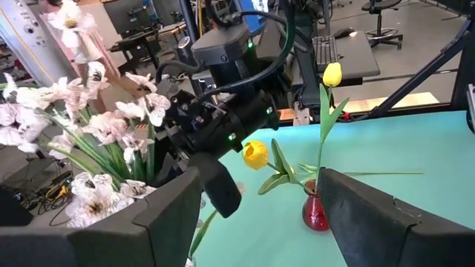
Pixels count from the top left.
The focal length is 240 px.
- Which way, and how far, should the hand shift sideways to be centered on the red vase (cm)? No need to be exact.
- right: 14 centimetres
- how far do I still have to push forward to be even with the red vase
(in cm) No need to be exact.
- 29 centimetres
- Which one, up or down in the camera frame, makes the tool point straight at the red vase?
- down
